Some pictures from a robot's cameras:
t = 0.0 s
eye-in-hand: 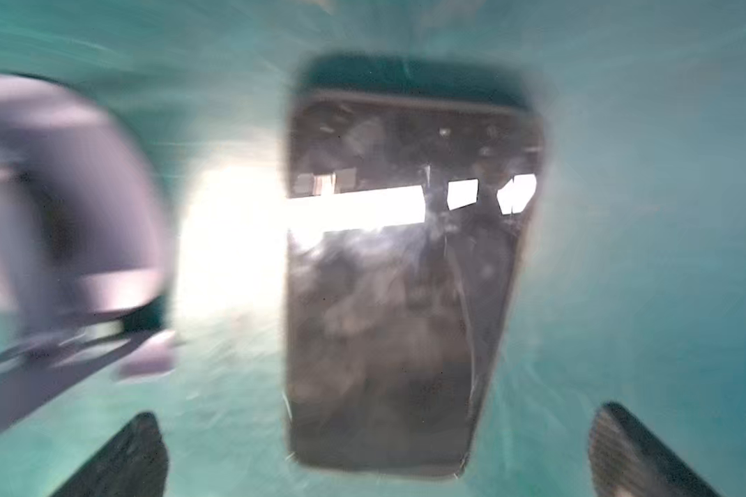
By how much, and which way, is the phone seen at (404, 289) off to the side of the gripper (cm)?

1.3 cm right

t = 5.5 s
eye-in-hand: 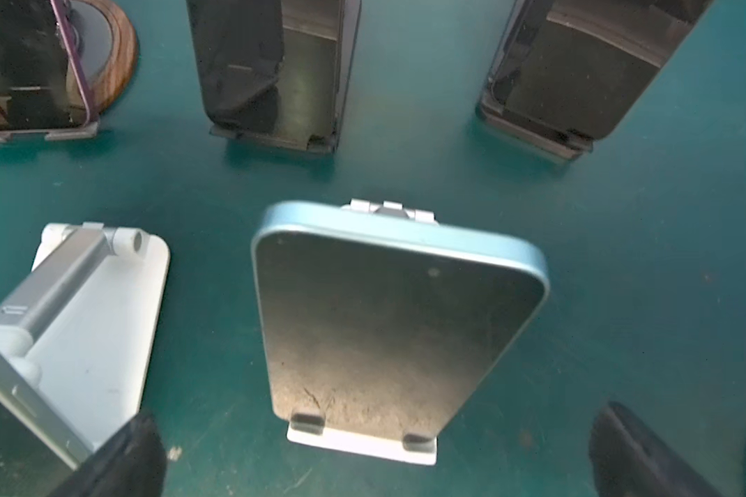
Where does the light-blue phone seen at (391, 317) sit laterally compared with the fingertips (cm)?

0.7 cm right

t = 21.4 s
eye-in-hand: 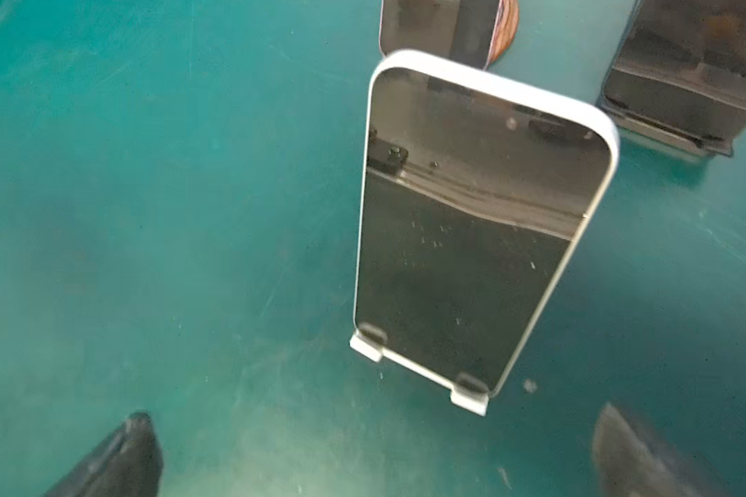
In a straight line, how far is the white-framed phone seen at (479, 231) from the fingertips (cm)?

about 9.6 cm

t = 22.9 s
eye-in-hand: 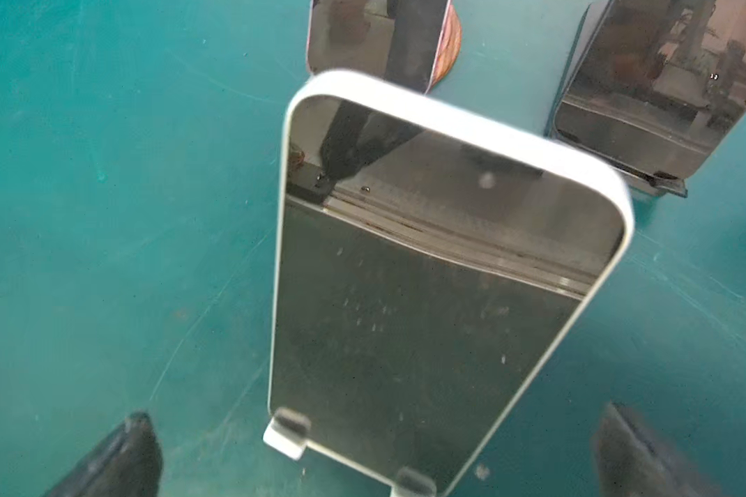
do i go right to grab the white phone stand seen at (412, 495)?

yes

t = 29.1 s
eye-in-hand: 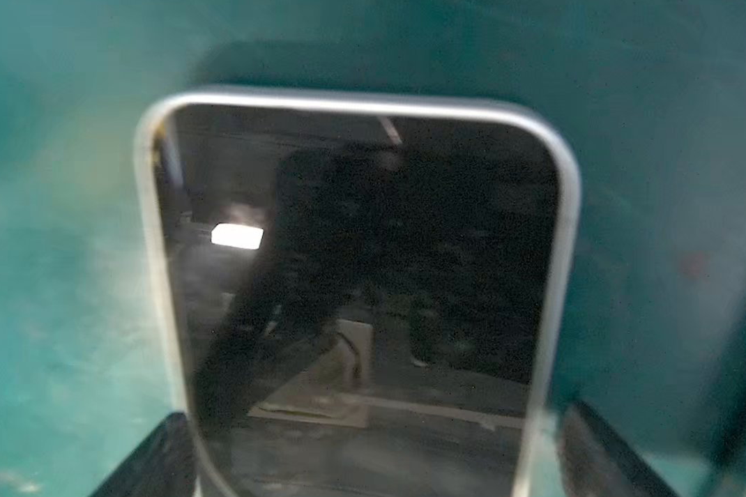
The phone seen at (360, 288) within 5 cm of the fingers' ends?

yes

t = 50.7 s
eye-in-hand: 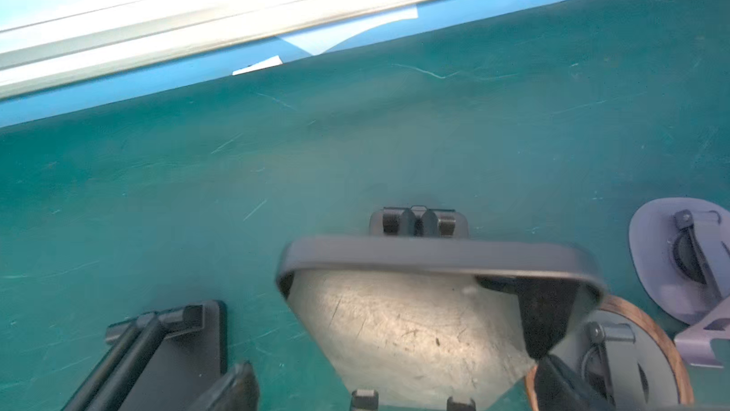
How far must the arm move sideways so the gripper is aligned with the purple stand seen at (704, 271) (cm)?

20.3 cm right

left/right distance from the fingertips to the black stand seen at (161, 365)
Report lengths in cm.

14.5 cm left

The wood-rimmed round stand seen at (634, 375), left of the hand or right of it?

right

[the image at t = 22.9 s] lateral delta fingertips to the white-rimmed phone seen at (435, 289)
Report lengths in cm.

1.9 cm right

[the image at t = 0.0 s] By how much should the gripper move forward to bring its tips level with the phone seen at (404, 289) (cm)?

about 5.8 cm

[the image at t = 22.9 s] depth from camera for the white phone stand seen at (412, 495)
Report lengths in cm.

about 17.8 cm

